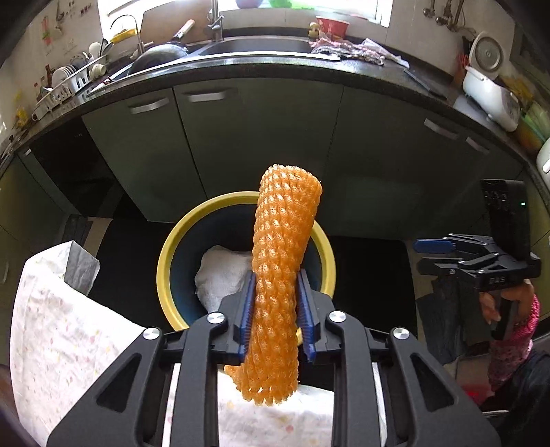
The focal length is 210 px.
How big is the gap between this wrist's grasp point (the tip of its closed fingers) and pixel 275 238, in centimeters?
3.1

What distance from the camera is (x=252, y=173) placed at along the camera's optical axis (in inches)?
25.24

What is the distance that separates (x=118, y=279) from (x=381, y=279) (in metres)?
1.294

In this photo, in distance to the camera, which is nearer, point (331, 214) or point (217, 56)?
point (217, 56)

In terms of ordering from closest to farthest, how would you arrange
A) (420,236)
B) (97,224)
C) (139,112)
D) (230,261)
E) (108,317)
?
(108,317)
(230,261)
(139,112)
(420,236)
(97,224)

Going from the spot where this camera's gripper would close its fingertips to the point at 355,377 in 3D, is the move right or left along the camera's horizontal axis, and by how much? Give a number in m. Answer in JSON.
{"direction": "right", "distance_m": 0.024}

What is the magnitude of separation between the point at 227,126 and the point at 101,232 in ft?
3.709

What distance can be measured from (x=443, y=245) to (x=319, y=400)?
231 mm

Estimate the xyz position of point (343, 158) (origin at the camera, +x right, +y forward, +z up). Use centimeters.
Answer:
(19.8, 55.0, 19.0)

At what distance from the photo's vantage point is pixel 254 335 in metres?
0.097

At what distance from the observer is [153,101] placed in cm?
41.3

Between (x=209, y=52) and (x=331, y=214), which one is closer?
(x=209, y=52)

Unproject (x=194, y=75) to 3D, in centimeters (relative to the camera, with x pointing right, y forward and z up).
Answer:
(-17.6, 36.0, 33.8)

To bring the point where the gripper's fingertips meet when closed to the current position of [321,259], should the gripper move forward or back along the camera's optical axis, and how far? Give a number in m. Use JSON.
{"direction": "forward", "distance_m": 0.134}

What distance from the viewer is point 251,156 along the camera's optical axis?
1.901ft

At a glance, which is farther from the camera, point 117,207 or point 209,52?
point 117,207

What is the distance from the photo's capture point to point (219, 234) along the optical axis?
0.342 metres

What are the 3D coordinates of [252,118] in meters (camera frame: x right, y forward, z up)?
(-0.049, 0.468, 0.263)

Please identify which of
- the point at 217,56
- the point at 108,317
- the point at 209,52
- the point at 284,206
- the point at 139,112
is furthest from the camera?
the point at 209,52

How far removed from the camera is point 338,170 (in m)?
0.594

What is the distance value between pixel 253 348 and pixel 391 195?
2.382 feet

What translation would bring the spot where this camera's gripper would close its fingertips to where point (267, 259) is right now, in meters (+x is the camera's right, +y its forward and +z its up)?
(-0.003, -0.017, 0.017)

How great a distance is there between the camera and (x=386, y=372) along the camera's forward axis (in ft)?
0.184

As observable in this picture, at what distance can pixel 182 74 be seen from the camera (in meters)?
0.354

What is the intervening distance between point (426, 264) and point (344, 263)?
77.9 centimetres

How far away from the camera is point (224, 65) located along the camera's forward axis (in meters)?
0.343

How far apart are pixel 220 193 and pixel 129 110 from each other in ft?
1.407
